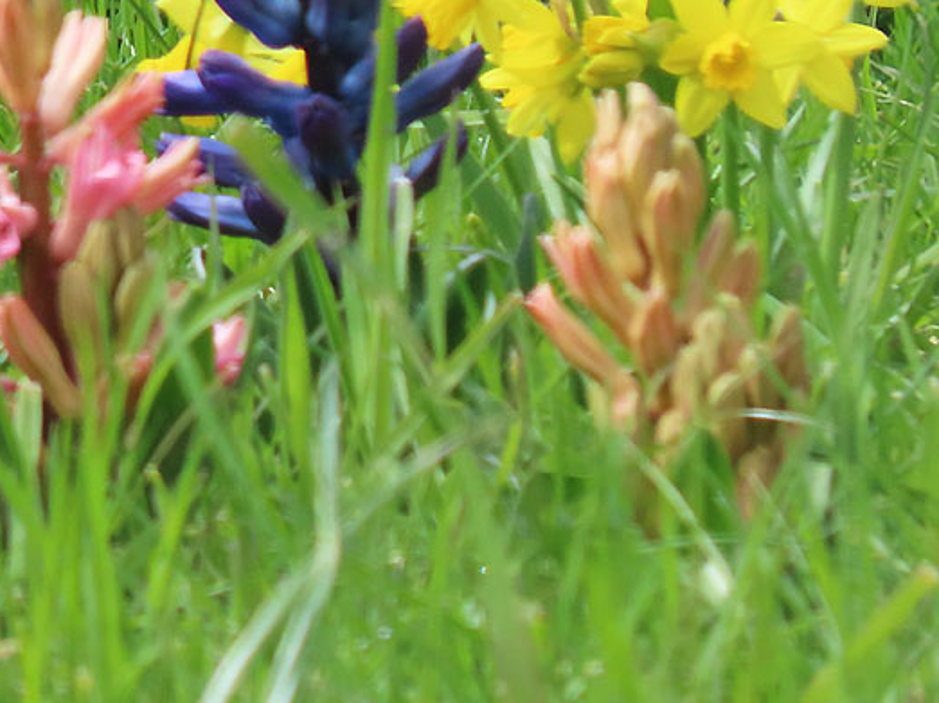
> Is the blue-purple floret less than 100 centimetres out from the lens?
Yes
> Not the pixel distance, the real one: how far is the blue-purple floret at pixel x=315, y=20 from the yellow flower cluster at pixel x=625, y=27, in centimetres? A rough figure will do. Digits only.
9
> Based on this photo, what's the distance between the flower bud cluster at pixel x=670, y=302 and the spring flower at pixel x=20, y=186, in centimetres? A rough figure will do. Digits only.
16
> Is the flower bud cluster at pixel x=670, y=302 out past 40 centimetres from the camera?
Yes
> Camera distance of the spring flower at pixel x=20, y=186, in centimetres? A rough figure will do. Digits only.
75
